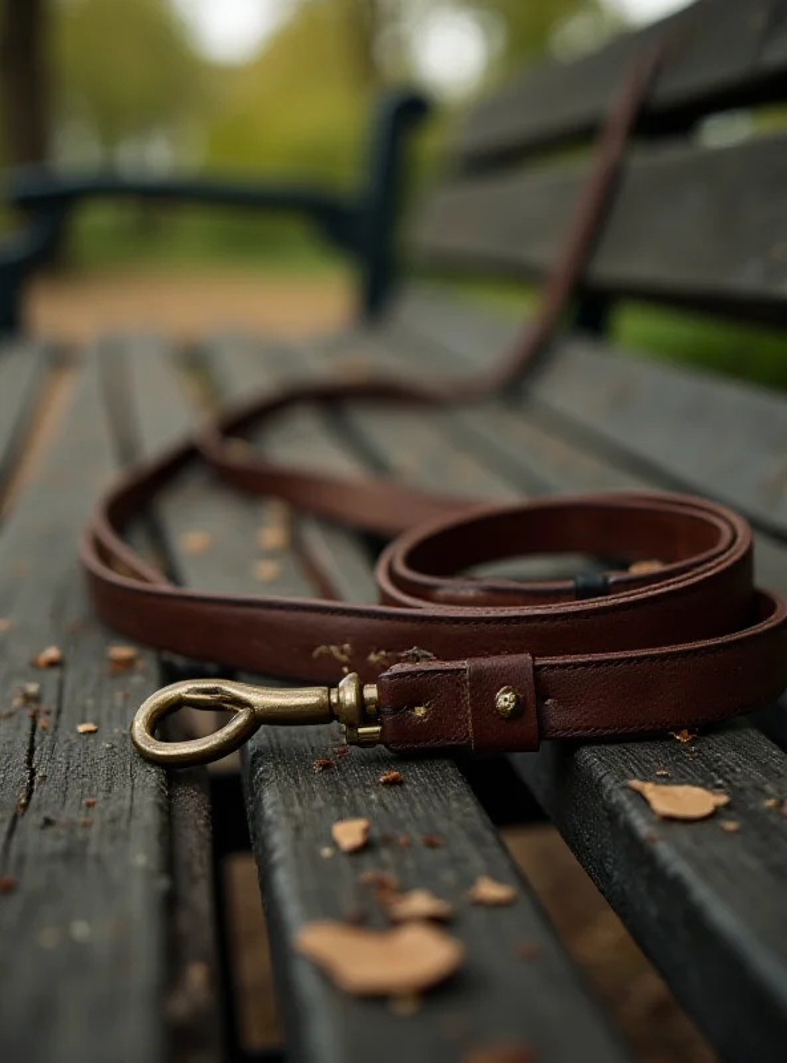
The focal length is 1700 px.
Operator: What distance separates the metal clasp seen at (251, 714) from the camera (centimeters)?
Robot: About 49.6cm
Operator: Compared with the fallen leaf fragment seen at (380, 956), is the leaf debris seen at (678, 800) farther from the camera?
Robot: Yes
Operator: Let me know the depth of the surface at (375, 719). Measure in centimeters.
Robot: About 50.3cm
